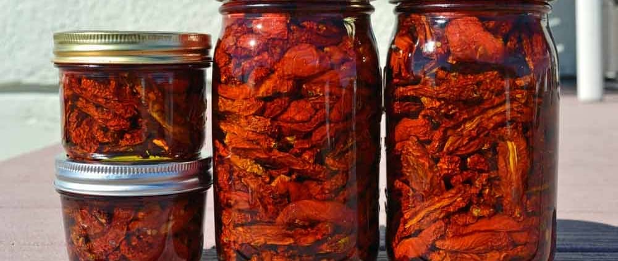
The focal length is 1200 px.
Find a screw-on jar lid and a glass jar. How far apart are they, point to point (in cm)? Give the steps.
Screw-on jar lid: pixel (130, 48), depth ≈ 54.2 cm
Glass jar: pixel (132, 94), depth ≈ 54.4 cm
Offset in the image plane ≈ 2.1 cm
Depth offset = 54.4 - 54.2 = 0.2 cm
Total distance = √(offset in the image plane² + depth offset²) = √(2.1² + 0.2²) = 2.1 cm
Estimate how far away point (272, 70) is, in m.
0.527
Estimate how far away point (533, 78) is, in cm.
53.2
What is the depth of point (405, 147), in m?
0.545
